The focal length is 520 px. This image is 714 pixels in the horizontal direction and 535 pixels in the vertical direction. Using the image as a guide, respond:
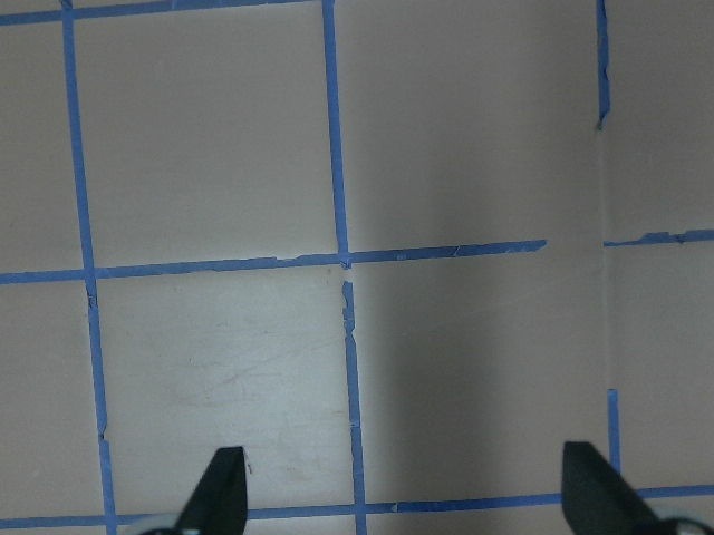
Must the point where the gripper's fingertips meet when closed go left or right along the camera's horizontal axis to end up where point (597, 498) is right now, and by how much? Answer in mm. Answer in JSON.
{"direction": "right", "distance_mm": 44}

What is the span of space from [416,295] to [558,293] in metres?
0.13

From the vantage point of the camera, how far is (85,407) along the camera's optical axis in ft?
1.62

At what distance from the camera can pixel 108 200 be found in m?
0.48

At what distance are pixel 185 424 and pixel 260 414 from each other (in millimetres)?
72

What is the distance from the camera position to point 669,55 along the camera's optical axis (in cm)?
46.5

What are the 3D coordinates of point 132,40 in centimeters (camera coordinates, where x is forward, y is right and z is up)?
(47.6, -21.0, 21.1)

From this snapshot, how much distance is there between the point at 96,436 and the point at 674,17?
66.2 cm

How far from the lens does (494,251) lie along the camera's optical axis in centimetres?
47.8

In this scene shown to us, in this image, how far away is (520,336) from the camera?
1.580 feet

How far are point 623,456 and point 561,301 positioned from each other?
0.520 feet

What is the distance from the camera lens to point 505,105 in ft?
1.54

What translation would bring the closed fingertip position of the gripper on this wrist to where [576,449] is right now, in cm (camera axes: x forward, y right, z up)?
(-2.2, 4.5, 0.9)

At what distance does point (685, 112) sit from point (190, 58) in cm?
45.4

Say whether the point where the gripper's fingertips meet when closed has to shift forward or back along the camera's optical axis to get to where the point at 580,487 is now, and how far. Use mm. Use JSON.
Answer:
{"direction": "back", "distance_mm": 27}

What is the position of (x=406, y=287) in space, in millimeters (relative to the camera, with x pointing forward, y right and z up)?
(482, 43, -16)

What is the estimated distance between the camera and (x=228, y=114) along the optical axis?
0.48m

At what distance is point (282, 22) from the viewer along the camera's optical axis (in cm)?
47.2

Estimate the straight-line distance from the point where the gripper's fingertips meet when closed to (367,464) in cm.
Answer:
35.5

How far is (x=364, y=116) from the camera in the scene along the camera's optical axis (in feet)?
1.56

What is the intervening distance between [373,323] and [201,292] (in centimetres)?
16.4

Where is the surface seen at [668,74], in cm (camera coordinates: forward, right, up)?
(46.6, 27.9, 17.7)
